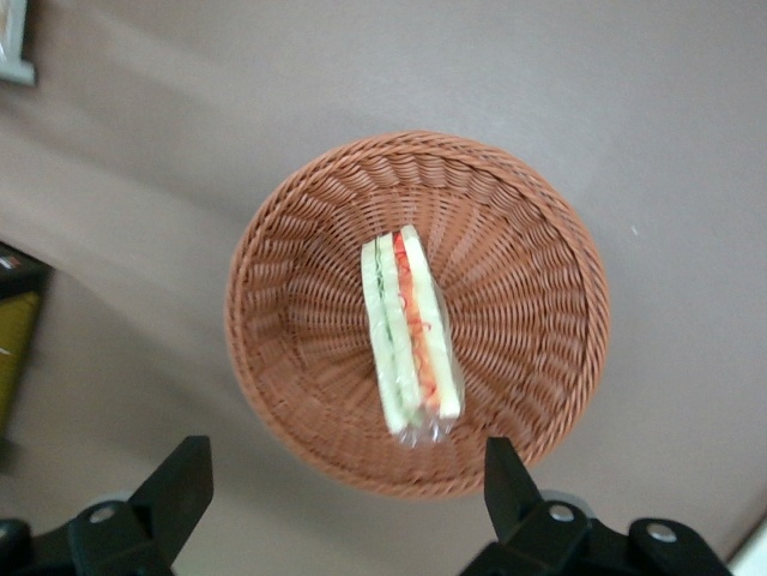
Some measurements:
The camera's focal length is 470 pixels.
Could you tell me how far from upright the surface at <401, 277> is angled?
46 deg
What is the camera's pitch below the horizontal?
76 deg
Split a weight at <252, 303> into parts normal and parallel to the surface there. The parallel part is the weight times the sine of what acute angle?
60 deg
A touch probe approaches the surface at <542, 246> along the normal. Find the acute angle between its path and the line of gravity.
66 deg
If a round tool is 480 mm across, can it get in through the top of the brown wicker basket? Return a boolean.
false
